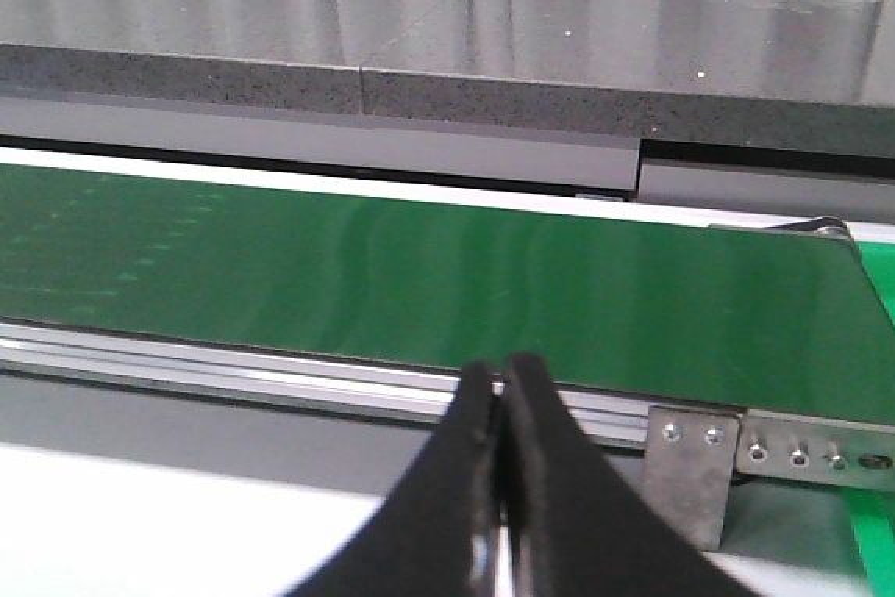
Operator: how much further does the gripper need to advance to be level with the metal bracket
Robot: 148 millimeters
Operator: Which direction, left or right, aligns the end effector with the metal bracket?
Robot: Right
